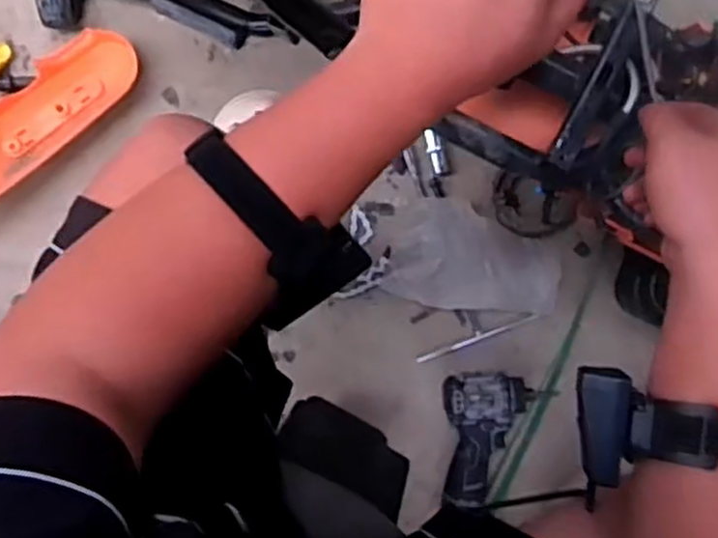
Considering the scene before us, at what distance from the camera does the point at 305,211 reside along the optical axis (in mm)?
380

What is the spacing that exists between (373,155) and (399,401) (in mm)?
739

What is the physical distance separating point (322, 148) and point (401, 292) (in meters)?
0.710

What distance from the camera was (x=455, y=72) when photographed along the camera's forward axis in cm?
39.2

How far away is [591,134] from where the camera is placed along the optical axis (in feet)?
2.503

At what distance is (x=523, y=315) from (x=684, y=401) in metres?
0.583

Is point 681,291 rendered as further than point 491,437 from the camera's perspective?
No

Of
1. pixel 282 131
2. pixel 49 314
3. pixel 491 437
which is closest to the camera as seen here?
pixel 49 314

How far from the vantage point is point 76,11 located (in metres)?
1.050

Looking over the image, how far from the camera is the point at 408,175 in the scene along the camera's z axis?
3.505 ft

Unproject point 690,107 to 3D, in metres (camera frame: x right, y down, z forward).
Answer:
(0.212, -0.103, 0.493)

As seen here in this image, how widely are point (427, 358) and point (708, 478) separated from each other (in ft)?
2.105

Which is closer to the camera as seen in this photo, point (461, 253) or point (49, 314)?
point (49, 314)

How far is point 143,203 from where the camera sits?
1.214 ft

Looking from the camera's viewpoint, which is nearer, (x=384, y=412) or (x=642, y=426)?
(x=642, y=426)

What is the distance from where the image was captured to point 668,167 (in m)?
0.471

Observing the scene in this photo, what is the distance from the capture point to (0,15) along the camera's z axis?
107.9 cm

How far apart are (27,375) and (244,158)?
13.9cm

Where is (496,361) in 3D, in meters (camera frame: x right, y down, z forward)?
(0.189, 0.128, 1.064)

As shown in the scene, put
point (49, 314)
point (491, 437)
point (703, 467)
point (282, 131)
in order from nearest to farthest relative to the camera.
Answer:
point (49, 314), point (282, 131), point (703, 467), point (491, 437)

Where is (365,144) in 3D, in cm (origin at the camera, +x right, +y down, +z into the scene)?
(0.3, -6.2, 38.6)

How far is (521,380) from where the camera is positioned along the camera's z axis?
1050 mm

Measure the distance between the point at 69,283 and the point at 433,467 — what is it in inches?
32.04
